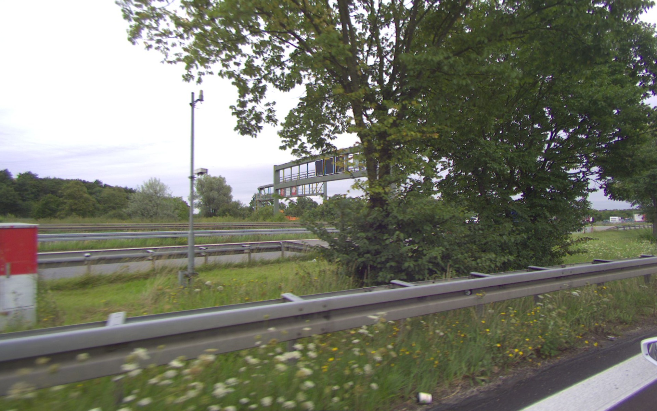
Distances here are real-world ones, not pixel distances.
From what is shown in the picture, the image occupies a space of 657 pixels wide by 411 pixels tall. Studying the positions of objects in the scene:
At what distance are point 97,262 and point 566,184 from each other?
1331cm

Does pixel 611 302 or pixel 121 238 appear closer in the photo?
pixel 611 302

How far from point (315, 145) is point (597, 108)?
6.87 meters

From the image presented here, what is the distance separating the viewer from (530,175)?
10.3 metres

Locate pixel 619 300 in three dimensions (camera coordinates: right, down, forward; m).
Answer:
(4.42, 1.36, 5.17)

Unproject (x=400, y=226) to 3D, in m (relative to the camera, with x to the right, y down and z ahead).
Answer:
(1.06, 0.27, 5.14)

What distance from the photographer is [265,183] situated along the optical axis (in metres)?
67.0

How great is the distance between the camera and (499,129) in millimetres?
10923

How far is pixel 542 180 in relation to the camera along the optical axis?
9925 millimetres

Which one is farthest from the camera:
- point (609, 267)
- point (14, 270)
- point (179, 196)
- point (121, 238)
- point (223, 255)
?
point (179, 196)

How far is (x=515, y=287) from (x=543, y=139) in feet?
21.0

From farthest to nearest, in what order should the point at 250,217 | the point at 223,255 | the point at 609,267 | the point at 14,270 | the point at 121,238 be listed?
the point at 250,217 → the point at 121,238 → the point at 223,255 → the point at 609,267 → the point at 14,270

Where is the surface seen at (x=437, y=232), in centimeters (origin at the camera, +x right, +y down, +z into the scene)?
(187, 41, 593)

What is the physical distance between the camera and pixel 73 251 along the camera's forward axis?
7.76 metres

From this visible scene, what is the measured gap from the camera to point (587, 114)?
8.78m

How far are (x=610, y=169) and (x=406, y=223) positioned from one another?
8924 mm

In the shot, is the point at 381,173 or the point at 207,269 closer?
the point at 381,173

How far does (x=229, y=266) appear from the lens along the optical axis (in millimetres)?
9530

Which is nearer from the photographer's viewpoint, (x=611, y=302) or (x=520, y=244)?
(x=611, y=302)

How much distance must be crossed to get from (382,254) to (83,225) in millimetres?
31111

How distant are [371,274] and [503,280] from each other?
1.89 meters

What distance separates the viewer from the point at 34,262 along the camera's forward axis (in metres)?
5.12

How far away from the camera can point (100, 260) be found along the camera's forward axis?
807 centimetres
